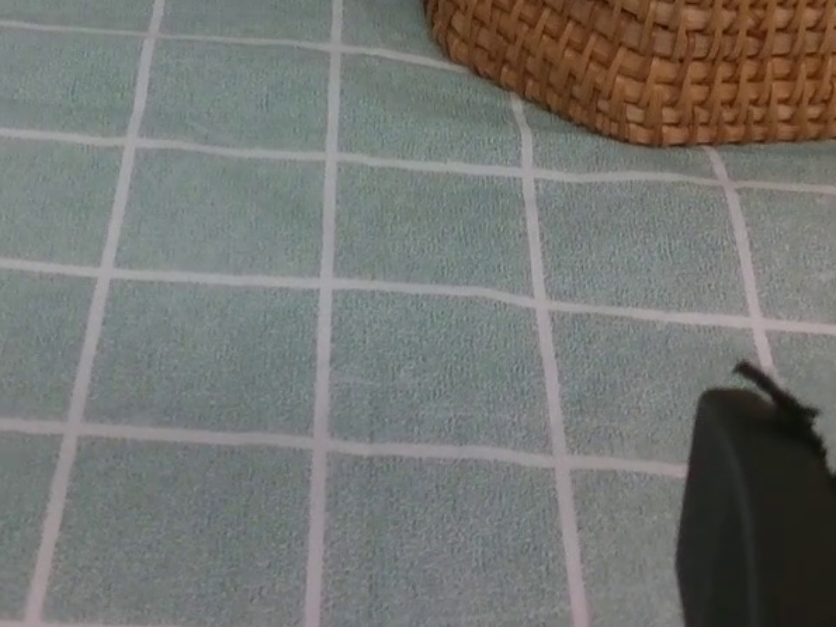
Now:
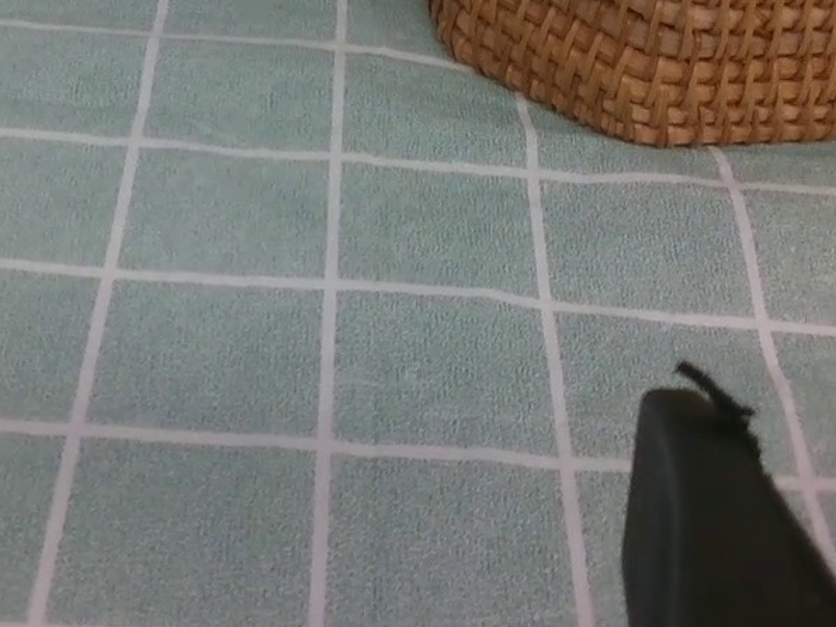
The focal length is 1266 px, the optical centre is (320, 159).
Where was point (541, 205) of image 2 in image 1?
[536, 205]
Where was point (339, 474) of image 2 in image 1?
[335, 472]
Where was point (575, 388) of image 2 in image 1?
[570, 386]
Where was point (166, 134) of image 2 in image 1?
[162, 134]
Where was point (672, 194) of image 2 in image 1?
[666, 194]
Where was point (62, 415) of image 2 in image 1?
[59, 414]
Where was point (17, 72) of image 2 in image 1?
[14, 73]
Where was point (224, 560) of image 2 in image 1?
[220, 557]
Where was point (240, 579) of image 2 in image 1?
[237, 577]
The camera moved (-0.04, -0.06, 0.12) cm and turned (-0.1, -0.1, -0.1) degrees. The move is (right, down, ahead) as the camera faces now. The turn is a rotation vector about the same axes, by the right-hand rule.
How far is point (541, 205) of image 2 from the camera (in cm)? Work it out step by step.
Match in image 1: (536, 205)
Lens distortion: small
Corrected for the turn = (536, 205) rotated by (0.1, 0.1, 0.1) degrees = (538, 203)
Shift in x = 538 - 541 = -3 px, too small to triangulate
Estimated depth ≈ 29.9 cm
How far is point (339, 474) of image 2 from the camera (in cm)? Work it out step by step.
Match in image 1: (335, 472)
Lens distortion: small
Corrected for the turn = (335, 472) rotated by (0.1, 0.1, 0.1) degrees = (337, 470)
Shift in y = 470 - 474 = -4 px, too small to triangulate
Estimated depth ≈ 24.6 cm
